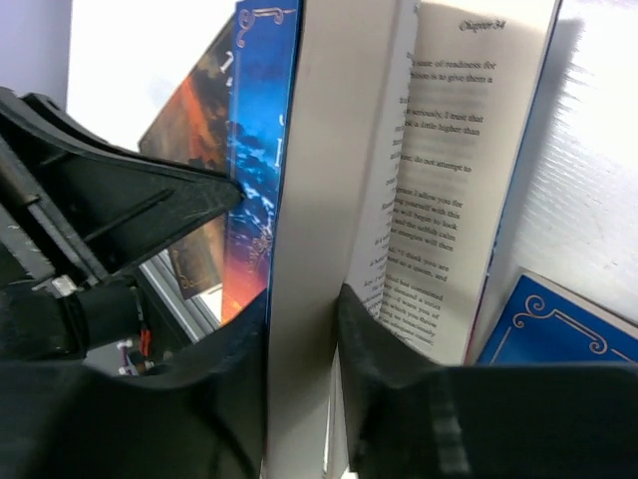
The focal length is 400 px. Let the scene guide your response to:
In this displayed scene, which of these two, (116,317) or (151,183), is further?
(116,317)

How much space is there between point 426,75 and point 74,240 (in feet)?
0.581

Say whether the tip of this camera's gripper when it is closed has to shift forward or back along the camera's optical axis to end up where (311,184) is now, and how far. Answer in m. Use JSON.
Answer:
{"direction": "back", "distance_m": 0.039}

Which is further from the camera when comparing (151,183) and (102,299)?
(102,299)

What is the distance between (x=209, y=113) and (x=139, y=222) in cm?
10.3

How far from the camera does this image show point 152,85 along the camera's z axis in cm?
33.7

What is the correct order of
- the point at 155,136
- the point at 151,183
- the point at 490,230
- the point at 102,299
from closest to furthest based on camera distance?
the point at 490,230 < the point at 151,183 < the point at 155,136 < the point at 102,299

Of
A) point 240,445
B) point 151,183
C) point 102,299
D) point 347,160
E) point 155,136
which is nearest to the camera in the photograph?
point 240,445

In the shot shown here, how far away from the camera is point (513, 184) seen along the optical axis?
0.162 metres

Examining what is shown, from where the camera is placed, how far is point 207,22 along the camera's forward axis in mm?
271

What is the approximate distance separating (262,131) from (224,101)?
2.93 inches

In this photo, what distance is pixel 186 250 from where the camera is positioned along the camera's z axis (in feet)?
1.007

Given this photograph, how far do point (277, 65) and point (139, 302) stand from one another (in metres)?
0.313

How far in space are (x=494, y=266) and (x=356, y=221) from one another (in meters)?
0.083

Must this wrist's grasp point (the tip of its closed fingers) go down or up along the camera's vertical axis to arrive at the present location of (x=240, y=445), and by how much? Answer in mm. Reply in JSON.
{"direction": "down", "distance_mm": 21}

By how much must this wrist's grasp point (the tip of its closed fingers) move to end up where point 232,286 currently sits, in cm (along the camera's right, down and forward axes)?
(-4.8, 0.8, 8.9)

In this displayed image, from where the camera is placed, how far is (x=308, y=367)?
0.417ft

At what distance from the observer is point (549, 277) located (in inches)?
6.26

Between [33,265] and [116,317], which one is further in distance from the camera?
[116,317]

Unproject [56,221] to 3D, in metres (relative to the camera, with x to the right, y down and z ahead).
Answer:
(-0.121, -0.010, 0.178)

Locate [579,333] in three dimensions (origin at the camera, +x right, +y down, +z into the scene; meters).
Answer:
(0.096, 0.034, 0.145)

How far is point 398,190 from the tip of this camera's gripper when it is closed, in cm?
7.3

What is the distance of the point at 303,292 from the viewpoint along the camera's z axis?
118 mm

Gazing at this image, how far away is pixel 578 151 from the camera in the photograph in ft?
0.477

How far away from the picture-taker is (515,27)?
0.150 m

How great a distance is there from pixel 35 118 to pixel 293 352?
0.159m

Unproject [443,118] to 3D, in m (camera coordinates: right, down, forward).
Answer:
(0.054, -0.054, 0.171)
